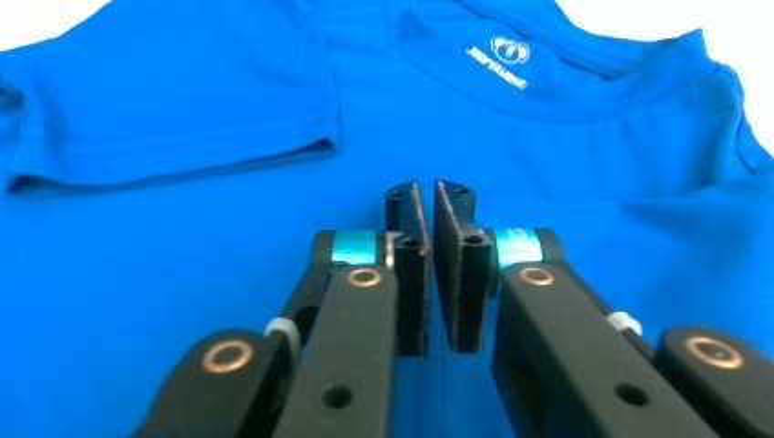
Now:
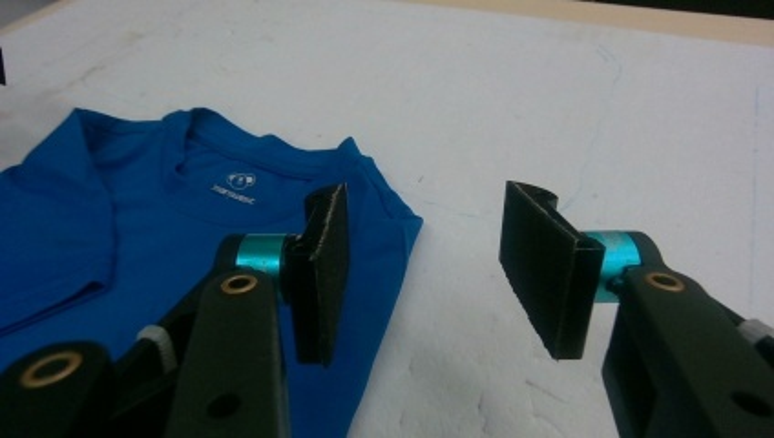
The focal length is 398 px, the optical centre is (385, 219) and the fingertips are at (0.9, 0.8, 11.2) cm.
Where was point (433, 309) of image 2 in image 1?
out of view
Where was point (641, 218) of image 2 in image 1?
out of view
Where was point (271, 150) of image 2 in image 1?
[547, 19]
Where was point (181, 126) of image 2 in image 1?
out of view
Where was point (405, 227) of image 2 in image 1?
[764, 182]
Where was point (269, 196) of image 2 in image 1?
[547, 83]
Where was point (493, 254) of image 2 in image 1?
out of view
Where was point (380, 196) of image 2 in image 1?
[739, 128]
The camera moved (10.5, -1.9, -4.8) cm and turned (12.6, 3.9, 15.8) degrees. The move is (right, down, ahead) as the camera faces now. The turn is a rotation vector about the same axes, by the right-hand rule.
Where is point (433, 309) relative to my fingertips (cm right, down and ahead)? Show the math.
In image 1: out of view, so can't triangulate
Depth ≈ 16.8 cm
Right of the camera = (x - centre x) × depth / focal length = (433 - 385) × 16.8 / 398 = 2.0 cm
Down from the camera = (y - centre y) × depth / focal length = (309 - 219) × 16.8 / 398 = 3.8 cm
From the fingertips = (right, down, depth) - fingertips = (2.0, 3.8, 16.8) - (0.9, 0.8, 11.2) = (1.1, 3.0, 5.6) cm
Between the fingers? no
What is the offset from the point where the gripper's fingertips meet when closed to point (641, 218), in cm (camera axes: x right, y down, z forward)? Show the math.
In image 1: out of view, so can't triangulate
Depth ≈ 18.3 cm
Right of the camera = (x - centre x) × depth / focal length = (641 - 385) × 18.3 / 398 = 11.8 cm
Down from the camera = (y - centre y) × depth / focal length = (218 - 219) × 18.3 / 398 = 0.0 cm
From the fingertips = (right, down, depth) - fingertips = (11.8, 0.0, 18.3) - (0.9, 0.8, 11.2) = (10.9, -0.8, 7.1) cm
Between the fingers? no
